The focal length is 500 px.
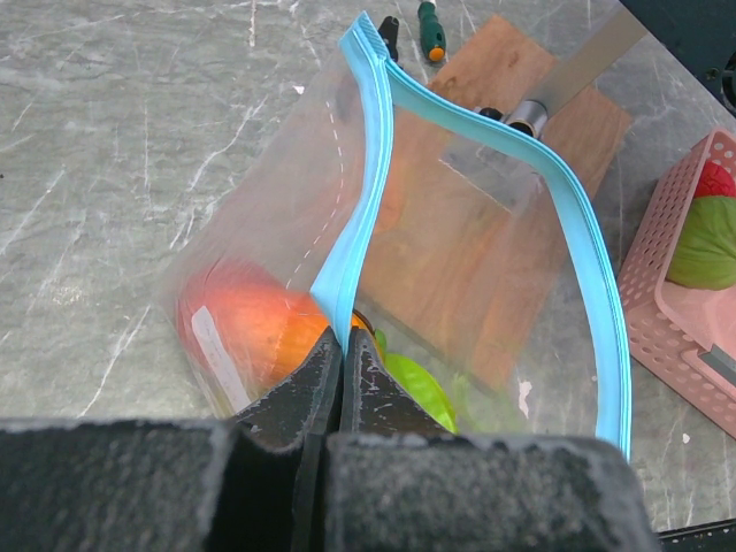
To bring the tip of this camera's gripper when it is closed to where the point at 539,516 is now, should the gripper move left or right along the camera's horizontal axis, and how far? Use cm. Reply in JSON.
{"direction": "right", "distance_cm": 1.6}

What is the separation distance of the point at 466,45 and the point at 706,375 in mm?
432

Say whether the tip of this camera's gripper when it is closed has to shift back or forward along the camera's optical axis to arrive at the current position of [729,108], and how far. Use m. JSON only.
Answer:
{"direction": "forward", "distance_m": 0.051}

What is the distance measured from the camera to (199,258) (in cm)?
38.9

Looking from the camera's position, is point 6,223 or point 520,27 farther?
point 520,27

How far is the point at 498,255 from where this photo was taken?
0.471m

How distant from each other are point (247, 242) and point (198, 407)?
0.135 metres

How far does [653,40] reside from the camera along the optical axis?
75.6cm

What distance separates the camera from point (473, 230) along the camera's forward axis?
47.2 centimetres

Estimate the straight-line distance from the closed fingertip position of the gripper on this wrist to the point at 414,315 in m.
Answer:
0.269

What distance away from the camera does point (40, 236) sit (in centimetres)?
36.0

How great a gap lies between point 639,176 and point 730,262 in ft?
0.552

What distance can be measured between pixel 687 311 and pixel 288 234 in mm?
434

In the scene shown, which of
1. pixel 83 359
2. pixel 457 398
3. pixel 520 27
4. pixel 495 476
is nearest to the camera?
pixel 495 476

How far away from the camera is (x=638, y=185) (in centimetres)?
59.8

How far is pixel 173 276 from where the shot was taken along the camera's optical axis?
0.378 m

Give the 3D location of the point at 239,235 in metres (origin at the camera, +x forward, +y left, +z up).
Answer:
(0.405, 0.104, 0.033)

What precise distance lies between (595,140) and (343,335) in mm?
563

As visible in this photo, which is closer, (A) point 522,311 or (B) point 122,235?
(B) point 122,235

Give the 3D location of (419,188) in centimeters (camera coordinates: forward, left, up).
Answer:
(47.3, -4.9, 8.4)

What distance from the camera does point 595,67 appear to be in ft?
1.401

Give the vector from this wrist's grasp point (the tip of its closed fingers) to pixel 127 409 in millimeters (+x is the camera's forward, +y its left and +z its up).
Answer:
(182, 157, -71)

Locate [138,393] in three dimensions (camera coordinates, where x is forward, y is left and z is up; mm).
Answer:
(338, 157, -80)

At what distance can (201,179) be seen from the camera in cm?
41.9

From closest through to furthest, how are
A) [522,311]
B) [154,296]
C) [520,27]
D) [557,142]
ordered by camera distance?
[154,296] → [522,311] → [557,142] → [520,27]

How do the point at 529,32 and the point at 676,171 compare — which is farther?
the point at 529,32

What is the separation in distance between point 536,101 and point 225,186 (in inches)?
11.82
